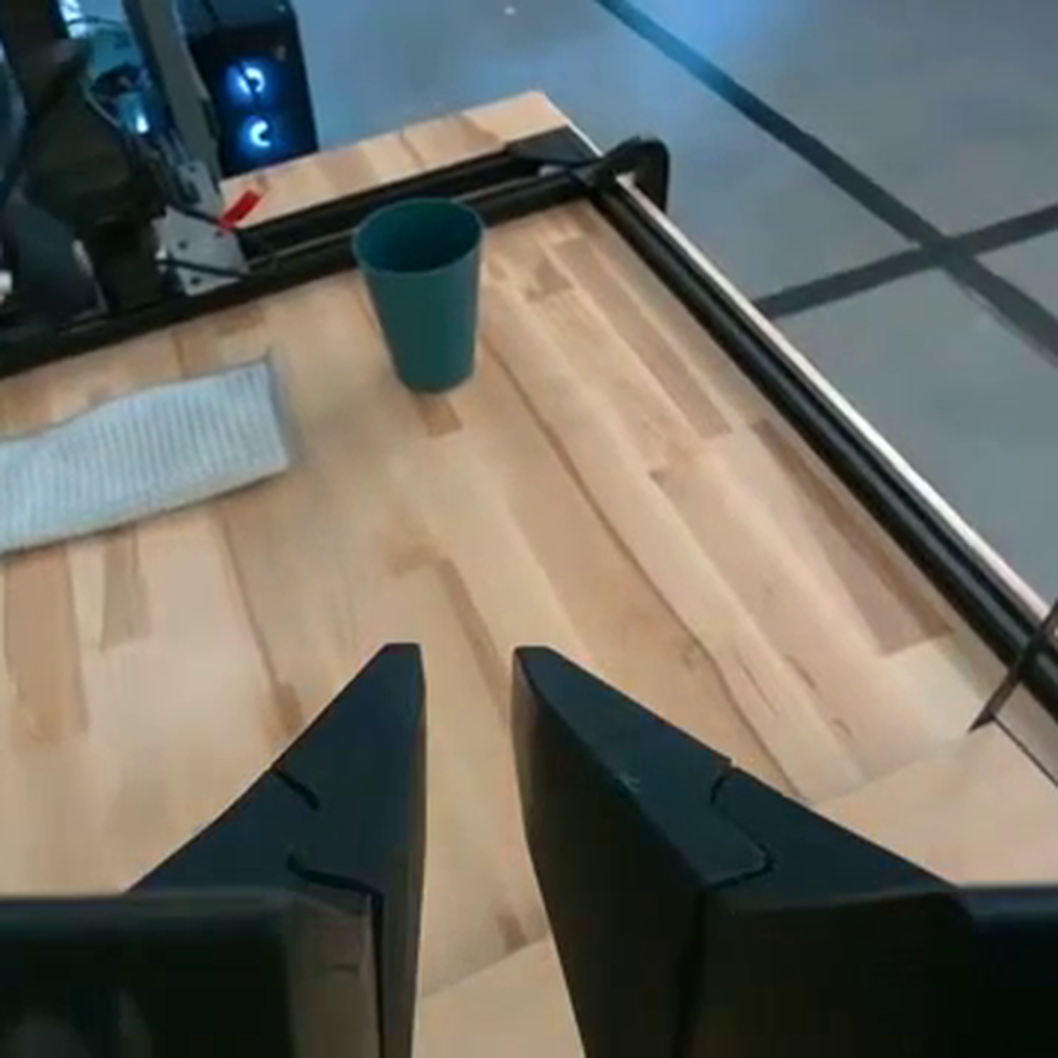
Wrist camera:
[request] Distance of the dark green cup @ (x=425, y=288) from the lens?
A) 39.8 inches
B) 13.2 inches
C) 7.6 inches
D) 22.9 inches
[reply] D
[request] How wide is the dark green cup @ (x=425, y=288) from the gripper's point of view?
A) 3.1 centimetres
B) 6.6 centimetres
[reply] B
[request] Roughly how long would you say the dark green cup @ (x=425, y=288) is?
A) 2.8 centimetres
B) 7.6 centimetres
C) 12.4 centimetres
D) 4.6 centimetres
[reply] C
